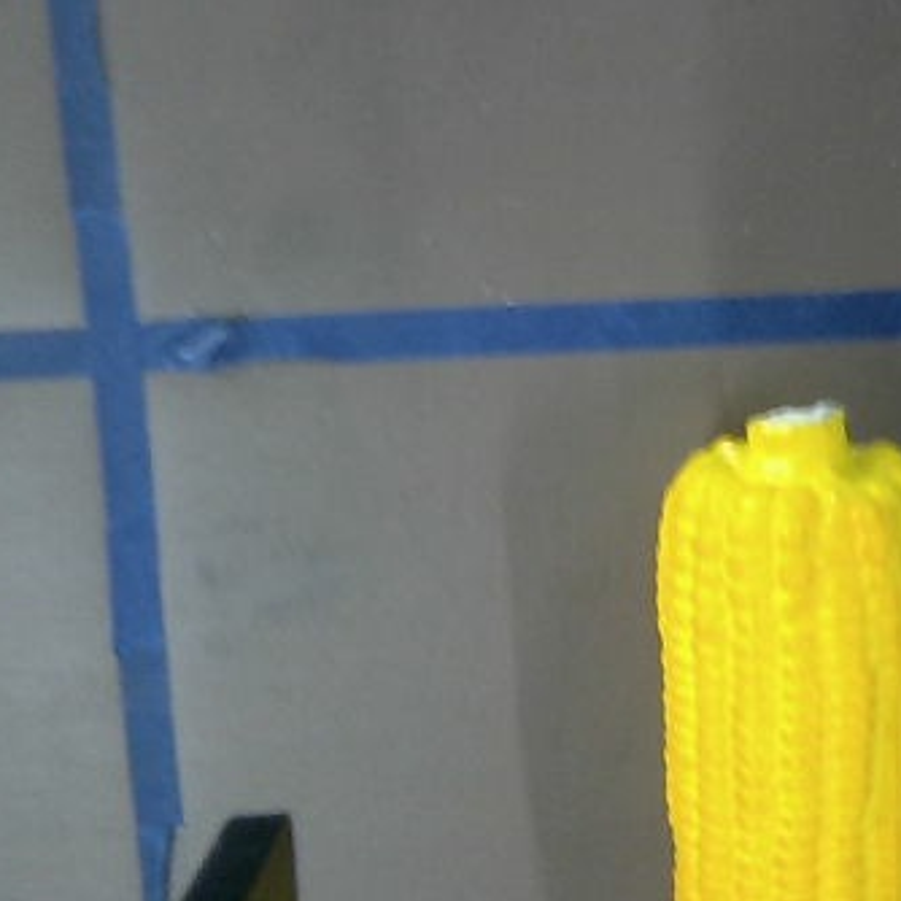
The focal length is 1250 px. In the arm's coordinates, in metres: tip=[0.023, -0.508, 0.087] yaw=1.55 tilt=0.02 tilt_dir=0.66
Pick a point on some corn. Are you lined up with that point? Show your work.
Corn: pixel (802, 613)
Going straight down, the gripper lands at: (634, 619)
Offset right in the picture ≈ 0.025 m
Offset up in the picture ≈ 0.015 m
Picture right, in the arm's axes = (cos(yaw), sin(yaw)) = (cos(1.55), sin(1.55)) = (0.021, 1.000)
Picture up, in the arm's axes = (-sin(yaw), cos(yaw)) = (-1.000, 0.021)
Move = offset right × picture right + offset up × picture up = 0.025 × (0.021, 1.000) + 0.015 × (-1.000, 0.021) = (-0.014, 0.025) m
Goal = tip + move = (0.023, -0.508) + (-0.014, 0.025) = (0.009, -0.483) m
Length of the move = √((-0.014)² + 0.025²) = 0.029 m
Lined up (within 0.02 m)? 0.029 ≥ 0.02, so no
